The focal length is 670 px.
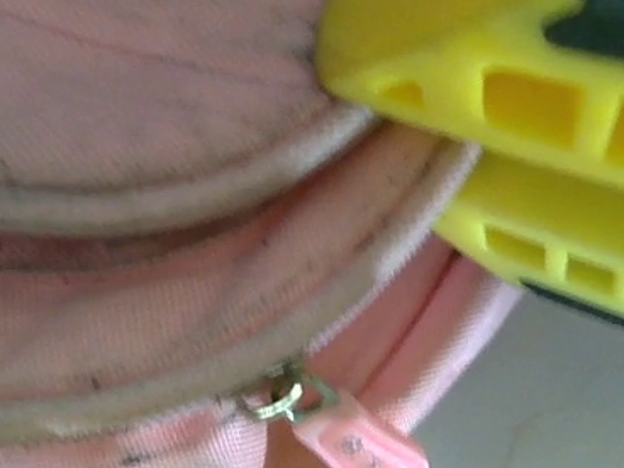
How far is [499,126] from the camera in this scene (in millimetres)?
73

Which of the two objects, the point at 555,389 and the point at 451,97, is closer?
the point at 451,97

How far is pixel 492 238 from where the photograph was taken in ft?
0.338

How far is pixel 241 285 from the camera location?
0.277ft

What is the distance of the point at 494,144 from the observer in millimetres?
77

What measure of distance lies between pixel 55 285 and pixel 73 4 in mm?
37

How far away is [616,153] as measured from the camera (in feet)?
0.222

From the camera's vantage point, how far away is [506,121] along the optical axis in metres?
0.072

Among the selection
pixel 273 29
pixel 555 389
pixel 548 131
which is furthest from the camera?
pixel 555 389

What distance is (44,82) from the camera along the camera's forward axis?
8.3 cm

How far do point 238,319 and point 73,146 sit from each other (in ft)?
0.092

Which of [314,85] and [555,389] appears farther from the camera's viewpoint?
[555,389]

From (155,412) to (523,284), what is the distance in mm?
62

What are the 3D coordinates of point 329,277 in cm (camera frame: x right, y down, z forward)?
(0.2, 0.6, 8.4)

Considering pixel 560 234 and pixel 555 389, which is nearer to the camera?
pixel 560 234

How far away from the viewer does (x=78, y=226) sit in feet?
0.256

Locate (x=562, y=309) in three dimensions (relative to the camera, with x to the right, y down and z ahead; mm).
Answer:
(90, 27, 236)

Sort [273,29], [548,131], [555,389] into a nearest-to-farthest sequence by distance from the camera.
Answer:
[548,131] < [273,29] < [555,389]

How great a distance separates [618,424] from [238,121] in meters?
0.209

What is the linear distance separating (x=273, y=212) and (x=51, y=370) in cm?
3.4

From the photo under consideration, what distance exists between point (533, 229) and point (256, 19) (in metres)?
0.048

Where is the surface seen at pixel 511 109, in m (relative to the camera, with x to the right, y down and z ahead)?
(0.021, -0.013, 0.072)

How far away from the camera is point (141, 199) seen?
0.079 m
